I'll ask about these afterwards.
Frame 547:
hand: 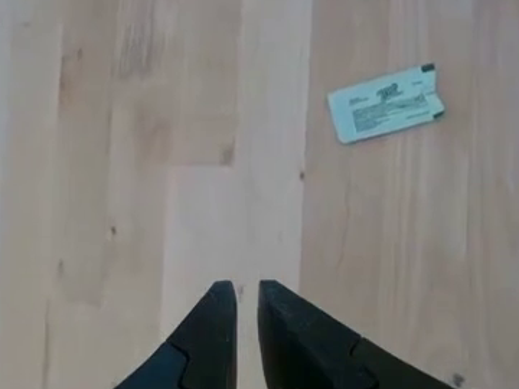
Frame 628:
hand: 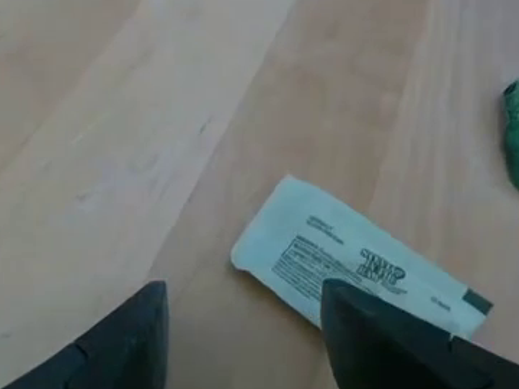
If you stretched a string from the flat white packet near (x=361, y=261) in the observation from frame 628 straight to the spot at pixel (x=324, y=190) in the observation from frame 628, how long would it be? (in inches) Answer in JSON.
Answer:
{"estimate_in": 0.9}
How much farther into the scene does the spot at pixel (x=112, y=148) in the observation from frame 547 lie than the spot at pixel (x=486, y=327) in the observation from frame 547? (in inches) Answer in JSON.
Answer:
{"estimate_in": 2.1}
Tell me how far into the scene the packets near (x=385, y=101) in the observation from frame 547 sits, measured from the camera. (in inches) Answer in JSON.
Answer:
{"estimate_in": 11.7}
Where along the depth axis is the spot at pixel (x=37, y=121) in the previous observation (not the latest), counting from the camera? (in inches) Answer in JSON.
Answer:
{"estimate_in": 13.6}
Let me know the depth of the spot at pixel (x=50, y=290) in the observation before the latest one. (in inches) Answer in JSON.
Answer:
{"estimate_in": 13.1}
